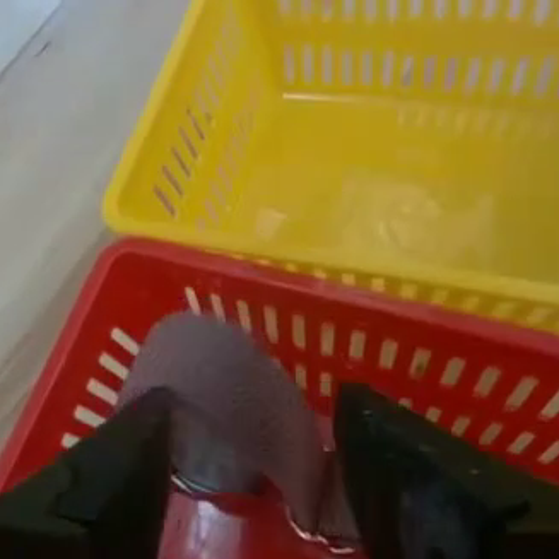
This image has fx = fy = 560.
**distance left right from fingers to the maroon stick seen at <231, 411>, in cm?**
Estimate: 0.5cm left.

